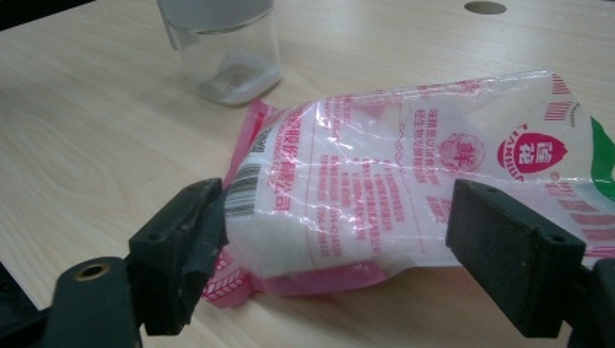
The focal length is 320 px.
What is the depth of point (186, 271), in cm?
7.1
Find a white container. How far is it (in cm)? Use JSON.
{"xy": [221, 31], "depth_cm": 22.8}
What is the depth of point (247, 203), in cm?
12.7
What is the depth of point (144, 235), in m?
0.067
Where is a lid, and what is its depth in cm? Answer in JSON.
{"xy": [195, 15], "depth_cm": 22.1}
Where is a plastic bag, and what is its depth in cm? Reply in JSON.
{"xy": [351, 161], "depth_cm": 15.3}
